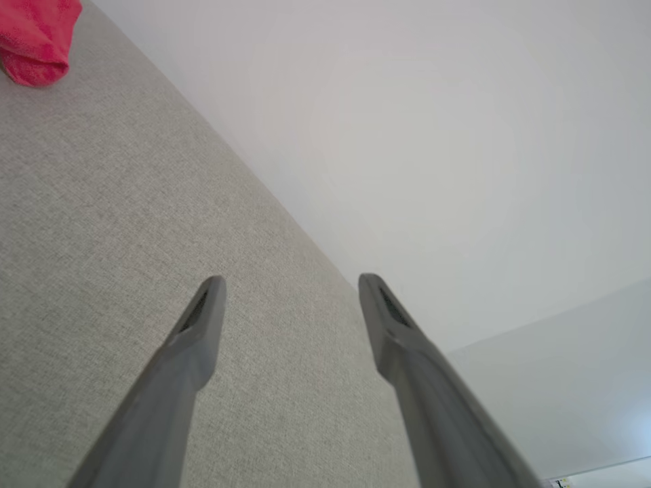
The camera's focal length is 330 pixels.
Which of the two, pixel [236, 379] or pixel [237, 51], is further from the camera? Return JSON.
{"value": "pixel [237, 51]"}

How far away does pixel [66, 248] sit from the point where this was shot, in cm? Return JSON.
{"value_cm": 17.3}

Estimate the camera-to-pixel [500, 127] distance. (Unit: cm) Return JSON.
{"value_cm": 55.8}

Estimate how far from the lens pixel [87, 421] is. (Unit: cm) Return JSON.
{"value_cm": 14.4}

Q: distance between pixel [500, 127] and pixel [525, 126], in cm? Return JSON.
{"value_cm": 3.8}

